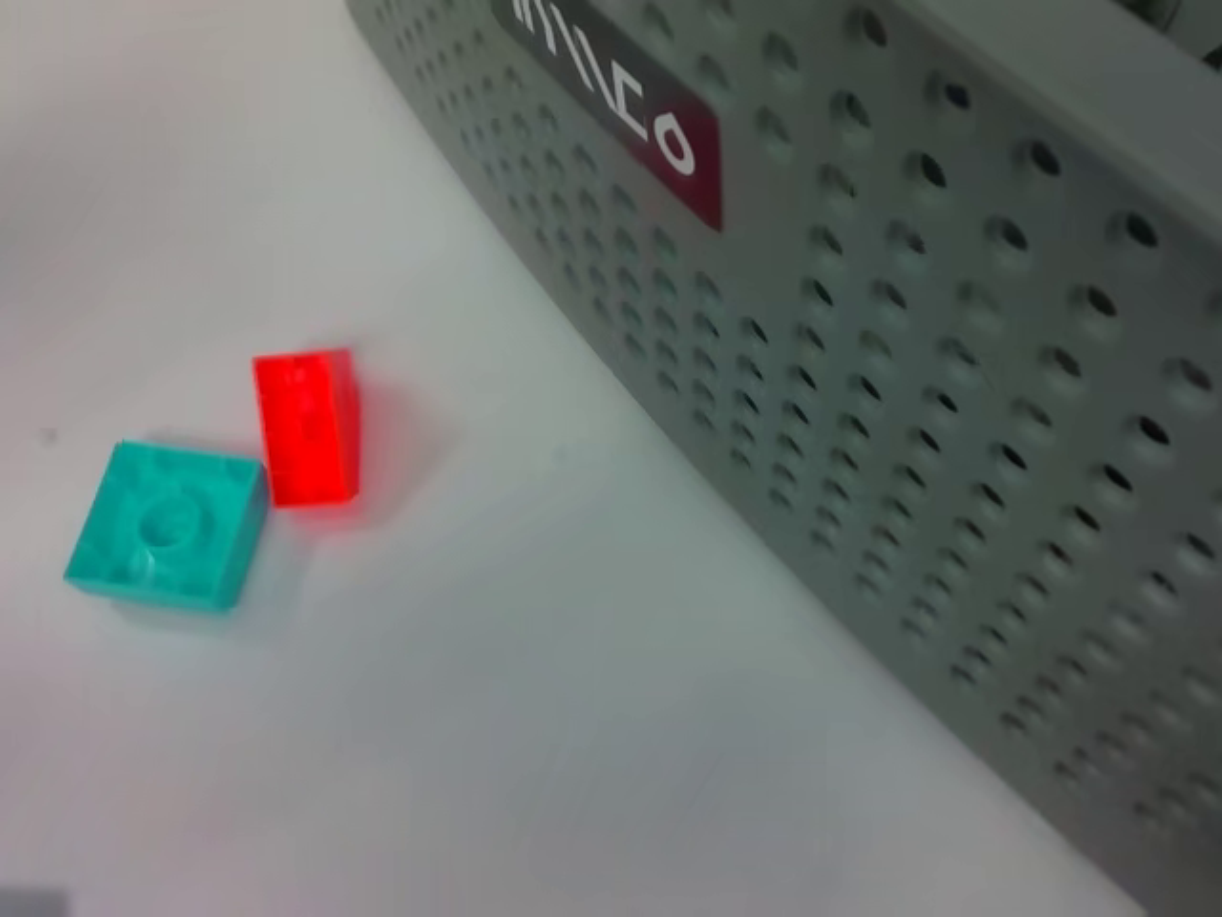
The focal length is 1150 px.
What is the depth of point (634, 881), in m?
0.208
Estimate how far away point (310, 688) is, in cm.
22.8
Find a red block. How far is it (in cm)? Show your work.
Location: (308, 390)
Opposite edges: (303, 354), (318, 502)
Size in pixels = sqrt((318 - 303)^2 + (502 - 354)^2) = 149 px
Actual size: about 3.0 cm
Distance from the camera = focal length * actual size / size in pixels = 1150 * 3.0 / 149 = 23.2 cm
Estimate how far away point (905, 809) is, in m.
0.211
